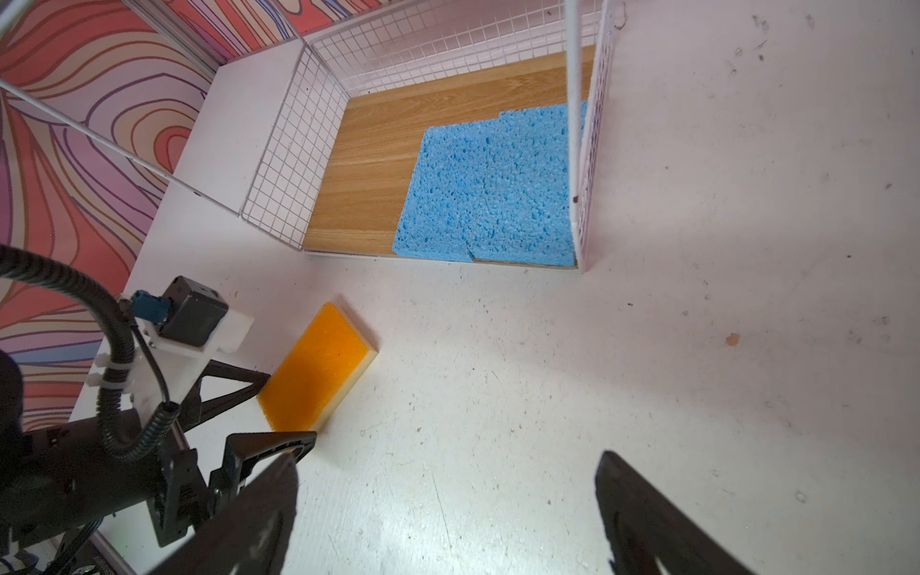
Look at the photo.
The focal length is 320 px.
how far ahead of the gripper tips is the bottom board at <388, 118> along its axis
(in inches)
13.4 inches
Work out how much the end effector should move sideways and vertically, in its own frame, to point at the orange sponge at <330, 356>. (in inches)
3.8 inches left, 3.9 inches down
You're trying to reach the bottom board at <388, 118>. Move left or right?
left
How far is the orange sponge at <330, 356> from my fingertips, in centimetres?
22.3 centimetres
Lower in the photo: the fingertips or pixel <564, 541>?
pixel <564, 541>
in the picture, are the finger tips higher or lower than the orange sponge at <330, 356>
lower
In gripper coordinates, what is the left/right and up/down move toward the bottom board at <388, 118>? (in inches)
2.1 inches left, 3.3 inches up
